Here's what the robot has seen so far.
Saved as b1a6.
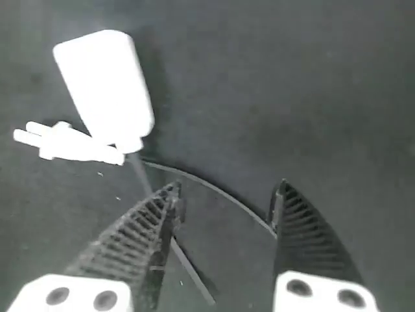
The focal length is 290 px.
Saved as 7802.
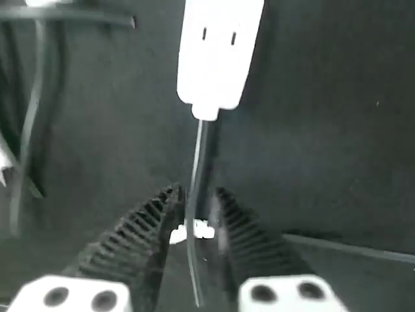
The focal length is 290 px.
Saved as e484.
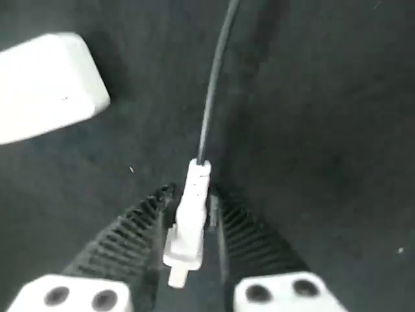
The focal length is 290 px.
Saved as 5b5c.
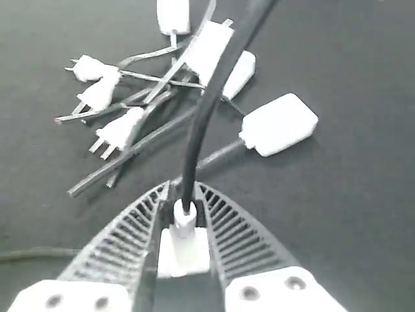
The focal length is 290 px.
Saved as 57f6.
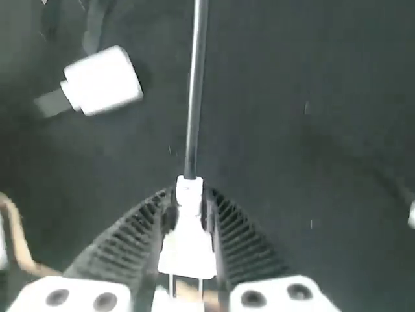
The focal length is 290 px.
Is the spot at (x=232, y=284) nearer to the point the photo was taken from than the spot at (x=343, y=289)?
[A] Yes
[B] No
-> [A]
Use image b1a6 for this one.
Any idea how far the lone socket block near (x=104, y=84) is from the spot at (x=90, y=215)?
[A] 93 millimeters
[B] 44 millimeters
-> [A]
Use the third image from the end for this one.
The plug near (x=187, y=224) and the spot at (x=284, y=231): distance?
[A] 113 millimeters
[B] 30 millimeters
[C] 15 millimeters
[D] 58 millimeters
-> [D]
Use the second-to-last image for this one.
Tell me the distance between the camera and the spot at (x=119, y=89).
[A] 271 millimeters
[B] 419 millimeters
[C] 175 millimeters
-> [A]
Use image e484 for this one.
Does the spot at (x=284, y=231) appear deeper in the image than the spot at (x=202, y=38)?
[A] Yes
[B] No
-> [A]
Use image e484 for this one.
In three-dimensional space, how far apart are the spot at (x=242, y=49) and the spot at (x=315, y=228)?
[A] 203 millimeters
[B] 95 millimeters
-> [B]
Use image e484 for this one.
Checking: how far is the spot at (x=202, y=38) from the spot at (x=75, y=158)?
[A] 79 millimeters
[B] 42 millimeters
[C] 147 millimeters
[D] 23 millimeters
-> [A]
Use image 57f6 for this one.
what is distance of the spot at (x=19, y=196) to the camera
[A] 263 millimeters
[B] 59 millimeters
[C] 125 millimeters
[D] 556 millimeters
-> [A]
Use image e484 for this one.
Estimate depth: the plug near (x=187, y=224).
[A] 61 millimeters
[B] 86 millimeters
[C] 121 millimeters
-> [C]
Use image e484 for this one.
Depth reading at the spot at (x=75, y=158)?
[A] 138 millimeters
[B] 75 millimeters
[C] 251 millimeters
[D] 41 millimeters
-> [A]
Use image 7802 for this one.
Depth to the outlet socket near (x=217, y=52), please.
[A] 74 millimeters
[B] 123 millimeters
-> [B]
